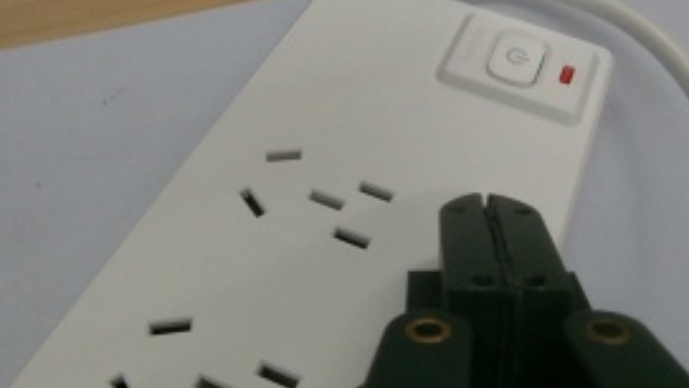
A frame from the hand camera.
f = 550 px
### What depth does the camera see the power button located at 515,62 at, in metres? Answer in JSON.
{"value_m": 0.144}

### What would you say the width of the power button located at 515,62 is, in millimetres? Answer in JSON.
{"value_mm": 13}

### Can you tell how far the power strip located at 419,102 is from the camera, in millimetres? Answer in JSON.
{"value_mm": 138}

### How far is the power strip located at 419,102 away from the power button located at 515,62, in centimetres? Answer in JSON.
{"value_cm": 2.8}

